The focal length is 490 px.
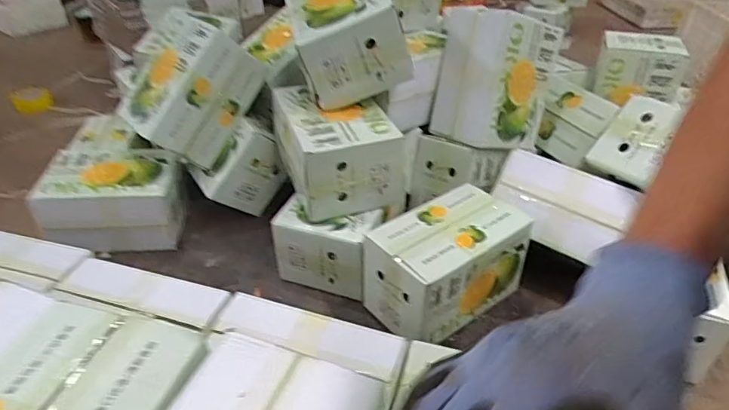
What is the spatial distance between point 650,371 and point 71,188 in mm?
1088

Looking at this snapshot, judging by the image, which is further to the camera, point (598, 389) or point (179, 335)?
point (179, 335)

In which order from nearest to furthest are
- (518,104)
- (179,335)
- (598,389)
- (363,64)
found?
1. (598,389)
2. (179,335)
3. (363,64)
4. (518,104)

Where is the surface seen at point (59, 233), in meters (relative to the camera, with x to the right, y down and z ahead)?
(-0.656, 0.061, 1.063)

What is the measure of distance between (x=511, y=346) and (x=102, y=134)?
1.538 metres

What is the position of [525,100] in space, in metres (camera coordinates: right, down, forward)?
(0.339, -0.220, 1.040)

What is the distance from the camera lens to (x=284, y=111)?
3.101 ft

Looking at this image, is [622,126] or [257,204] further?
[257,204]

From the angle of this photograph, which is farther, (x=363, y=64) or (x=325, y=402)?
(x=363, y=64)

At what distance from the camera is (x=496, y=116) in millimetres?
998

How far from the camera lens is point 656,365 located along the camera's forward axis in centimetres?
22.1

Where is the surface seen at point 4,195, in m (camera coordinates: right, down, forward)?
(-1.117, -0.029, 1.530)

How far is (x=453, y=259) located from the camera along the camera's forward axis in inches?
31.60

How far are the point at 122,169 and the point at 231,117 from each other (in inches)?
10.02

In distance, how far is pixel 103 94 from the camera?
2.197 m

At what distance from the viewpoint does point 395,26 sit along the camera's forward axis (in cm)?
86.7

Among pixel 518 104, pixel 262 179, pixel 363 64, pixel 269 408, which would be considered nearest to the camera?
pixel 269 408

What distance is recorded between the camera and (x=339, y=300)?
0.963 meters

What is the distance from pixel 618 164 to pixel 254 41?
2.974 ft

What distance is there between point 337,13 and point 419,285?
0.513 meters

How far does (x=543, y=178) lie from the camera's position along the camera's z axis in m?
0.955

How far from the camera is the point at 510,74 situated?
0.974m

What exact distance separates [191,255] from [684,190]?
0.982m
